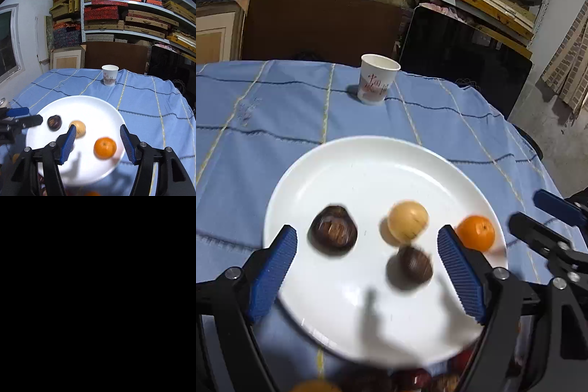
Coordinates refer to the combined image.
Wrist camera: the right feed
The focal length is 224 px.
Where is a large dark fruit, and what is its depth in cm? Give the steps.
Position in the image: (334, 234)
Opposite edges: (319, 214), (351, 247)
Size in the image = sqrt((351 - 319)^2 + (247 - 214)^2) = 46 px
Physical size ≈ 4.1 cm
Depth = focal length * physical size / size in the image = 224 * 4.1 / 46 = 20.0 cm
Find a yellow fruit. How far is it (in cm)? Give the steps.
Position in the image: (408, 222)
Opposite edges: (392, 235), (421, 204)
Size in the image = sqrt((421 - 392)^2 + (235 - 204)^2) = 42 px
Physical size ≈ 4.2 cm
Depth = focal length * physical size / size in the image = 224 * 4.2 / 42 = 22.4 cm
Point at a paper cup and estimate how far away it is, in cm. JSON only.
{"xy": [378, 84], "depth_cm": 37.5}
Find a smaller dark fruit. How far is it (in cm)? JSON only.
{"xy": [414, 264], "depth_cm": 18.2}
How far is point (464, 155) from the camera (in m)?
0.38
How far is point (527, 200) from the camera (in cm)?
33.2
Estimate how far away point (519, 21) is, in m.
0.97
